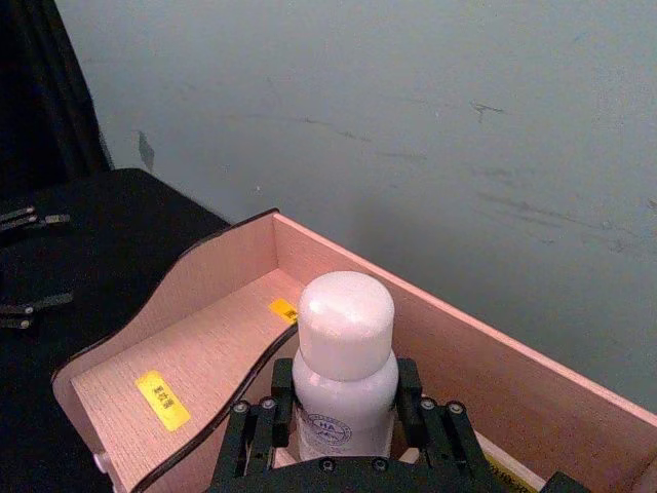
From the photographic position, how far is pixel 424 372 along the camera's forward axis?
264 mm

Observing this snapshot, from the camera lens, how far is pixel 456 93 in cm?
27.2

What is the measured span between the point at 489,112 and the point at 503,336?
0.474 feet

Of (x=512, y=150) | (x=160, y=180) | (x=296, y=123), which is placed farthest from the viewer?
(x=160, y=180)

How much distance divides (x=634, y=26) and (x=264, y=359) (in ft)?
0.818

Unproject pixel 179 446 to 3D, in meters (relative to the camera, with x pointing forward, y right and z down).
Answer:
(0.221, -0.081, 0.110)

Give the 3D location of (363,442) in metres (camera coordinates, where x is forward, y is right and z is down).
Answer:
(0.149, 0.014, 0.072)

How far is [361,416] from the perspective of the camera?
0.467ft

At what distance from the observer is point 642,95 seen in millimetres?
203

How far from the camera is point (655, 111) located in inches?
7.95

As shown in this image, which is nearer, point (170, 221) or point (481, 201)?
point (481, 201)

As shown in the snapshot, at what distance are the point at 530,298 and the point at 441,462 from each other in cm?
21.7

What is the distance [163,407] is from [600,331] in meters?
0.287

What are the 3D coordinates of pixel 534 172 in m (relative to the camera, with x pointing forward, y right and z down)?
(0.257, 0.133, -0.048)

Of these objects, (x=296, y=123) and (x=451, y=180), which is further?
(x=296, y=123)

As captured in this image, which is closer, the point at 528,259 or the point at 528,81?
the point at 528,81

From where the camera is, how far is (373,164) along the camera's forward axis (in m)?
0.354

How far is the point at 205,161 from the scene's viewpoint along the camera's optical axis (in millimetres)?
579

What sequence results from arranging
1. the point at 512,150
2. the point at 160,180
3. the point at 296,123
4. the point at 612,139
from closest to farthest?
the point at 612,139
the point at 512,150
the point at 296,123
the point at 160,180

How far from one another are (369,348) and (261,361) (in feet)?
0.340

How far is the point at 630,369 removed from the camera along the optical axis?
267 mm

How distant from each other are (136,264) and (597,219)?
0.493 m

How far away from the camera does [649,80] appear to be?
0.199 metres
